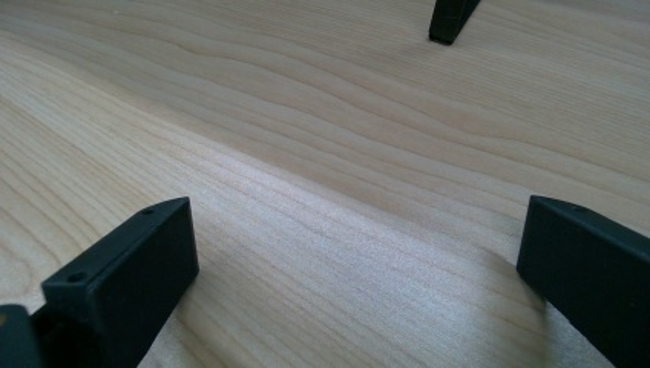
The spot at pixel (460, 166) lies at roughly 161 millimeters from the camera.
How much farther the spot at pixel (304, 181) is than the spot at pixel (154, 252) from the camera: 78 millimeters.
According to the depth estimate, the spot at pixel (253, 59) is 216 millimeters from the camera.
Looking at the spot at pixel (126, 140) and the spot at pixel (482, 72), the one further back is the spot at pixel (482, 72).
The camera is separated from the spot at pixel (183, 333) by 91 millimeters.
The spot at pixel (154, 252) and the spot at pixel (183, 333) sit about 30 millimeters from each other.
